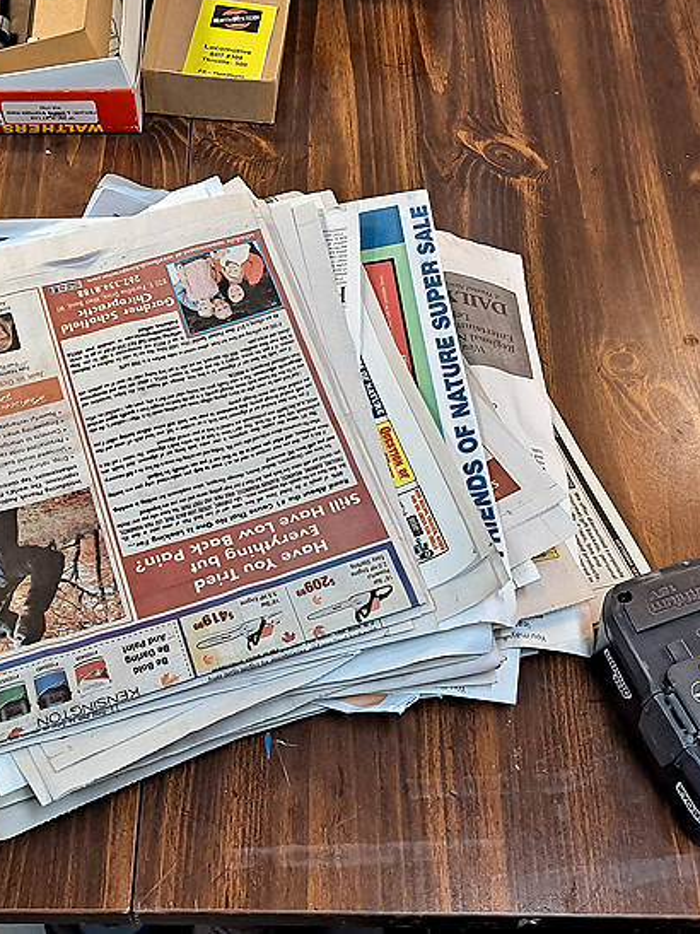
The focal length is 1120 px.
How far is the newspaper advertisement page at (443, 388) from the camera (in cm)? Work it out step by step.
Endpoints: (420, 189), (502, 555)
True size ≈ 22.7 cm
Apparent size = sqrt((502 - 420)^2 + (555 - 189)^2) = 375 px
Distance from the camera = focal length * true size / apparent size = 1120 * 22.7 / 375 = 67.8 cm
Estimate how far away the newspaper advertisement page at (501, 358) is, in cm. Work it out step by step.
Endpoints: (507, 251), (558, 484)
True size ≈ 14.9 cm
Apparent size = sqrt((558 - 507)^2 + (484 - 251)^2) = 239 px
Distance from the camera = focal length * true size / apparent size = 1120 * 14.9 / 239 = 69.8 cm
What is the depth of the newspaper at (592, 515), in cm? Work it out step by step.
Endpoints: (563, 418), (526, 655)
True size ≈ 13.0 cm
Apparent size = sqrt((563 - 526)^2 + (655 - 418)^2) = 240 px
Distance from the camera = focal length * true size / apparent size = 1120 * 13.0 / 240 = 60.7 cm
